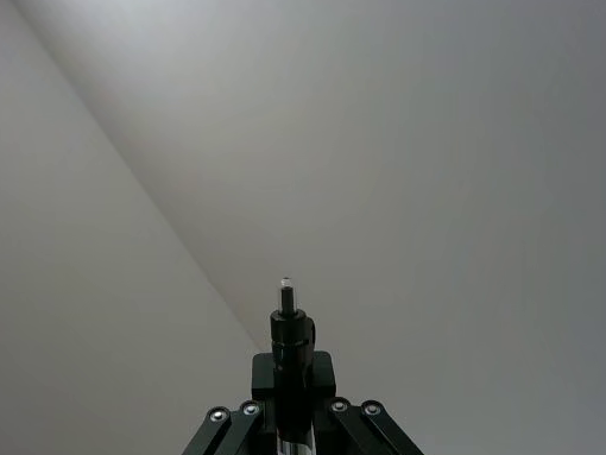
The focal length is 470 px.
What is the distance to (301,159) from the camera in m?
0.564

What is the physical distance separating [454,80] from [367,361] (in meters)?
0.413

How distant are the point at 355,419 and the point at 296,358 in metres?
0.026

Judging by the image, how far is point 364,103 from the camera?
46.9 cm

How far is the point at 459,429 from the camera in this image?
615 millimetres

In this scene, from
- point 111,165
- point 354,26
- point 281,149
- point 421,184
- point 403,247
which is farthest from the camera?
point 111,165

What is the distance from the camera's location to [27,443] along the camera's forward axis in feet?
2.289

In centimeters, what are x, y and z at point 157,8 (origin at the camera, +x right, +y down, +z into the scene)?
(-18.8, -28.3, 59.2)

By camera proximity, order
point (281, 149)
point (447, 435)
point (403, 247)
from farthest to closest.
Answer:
1. point (447, 435)
2. point (281, 149)
3. point (403, 247)

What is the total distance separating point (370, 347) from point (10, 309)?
0.575 m

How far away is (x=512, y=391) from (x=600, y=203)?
10.01 inches

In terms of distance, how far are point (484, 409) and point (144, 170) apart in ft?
2.191

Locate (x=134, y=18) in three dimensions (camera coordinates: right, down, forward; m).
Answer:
(-0.233, -0.290, 0.633)

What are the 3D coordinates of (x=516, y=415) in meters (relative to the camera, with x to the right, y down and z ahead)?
(0.242, 0.214, 0.541)

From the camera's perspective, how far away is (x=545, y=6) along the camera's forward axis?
33.1 centimetres

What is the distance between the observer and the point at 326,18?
0.447 m

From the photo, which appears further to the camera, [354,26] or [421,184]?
[421,184]

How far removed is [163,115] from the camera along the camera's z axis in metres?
0.706

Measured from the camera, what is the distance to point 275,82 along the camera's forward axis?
1.738 ft

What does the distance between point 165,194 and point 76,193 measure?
16.5 cm

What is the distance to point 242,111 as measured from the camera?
587 mm

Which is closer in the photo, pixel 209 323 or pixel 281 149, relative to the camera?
pixel 281 149

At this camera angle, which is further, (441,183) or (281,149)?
(281,149)
